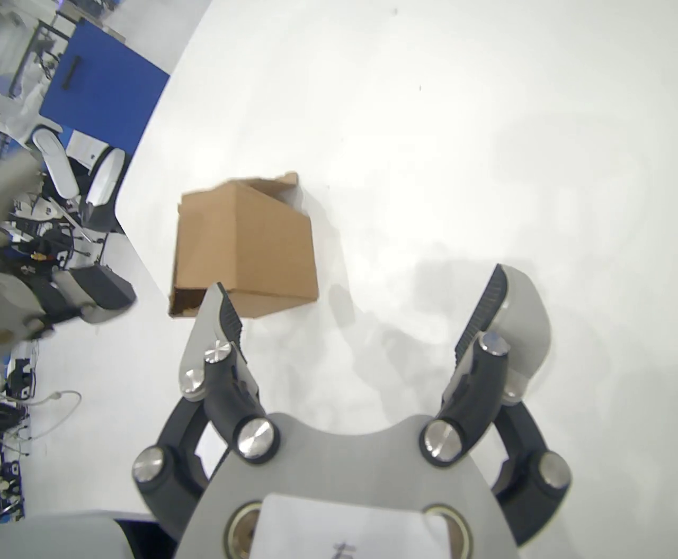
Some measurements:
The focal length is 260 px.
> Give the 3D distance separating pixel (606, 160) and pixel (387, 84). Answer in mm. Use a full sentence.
The distance of pixel (606, 160) from pixel (387, 84) is about 176mm.
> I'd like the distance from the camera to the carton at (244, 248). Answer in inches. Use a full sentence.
Relative to the camera, the carton at (244, 248) sits at a depth of 6.5in.
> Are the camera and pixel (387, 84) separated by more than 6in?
Yep
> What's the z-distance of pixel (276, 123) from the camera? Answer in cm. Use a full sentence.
Seen from the camera, pixel (276, 123) lies at a depth of 29.3cm.
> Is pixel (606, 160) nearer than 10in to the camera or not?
Yep
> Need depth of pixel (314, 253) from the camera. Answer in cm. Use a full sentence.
Measured from the camera, pixel (314, 253) is 23.0cm away.
